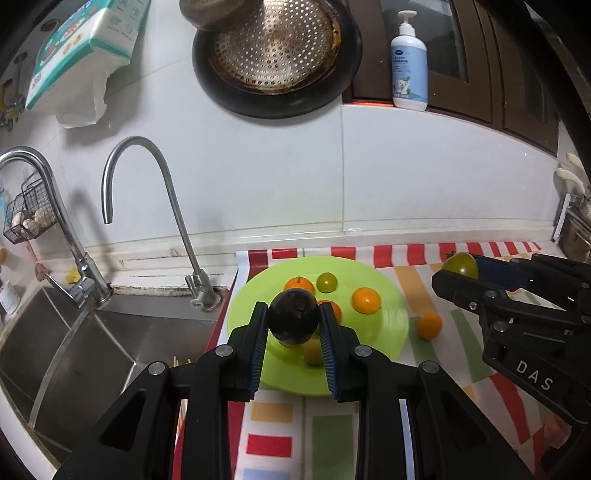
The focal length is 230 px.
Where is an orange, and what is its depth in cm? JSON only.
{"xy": [366, 300], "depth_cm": 25.5}
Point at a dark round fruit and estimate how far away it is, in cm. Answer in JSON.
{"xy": [294, 314], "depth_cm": 10.4}
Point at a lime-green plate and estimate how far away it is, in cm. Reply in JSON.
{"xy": [382, 331], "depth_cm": 23.3}
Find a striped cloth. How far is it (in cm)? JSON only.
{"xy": [284, 435], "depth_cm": 15.4}
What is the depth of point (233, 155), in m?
0.30
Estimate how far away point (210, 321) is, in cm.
30.3
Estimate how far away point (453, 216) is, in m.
0.34
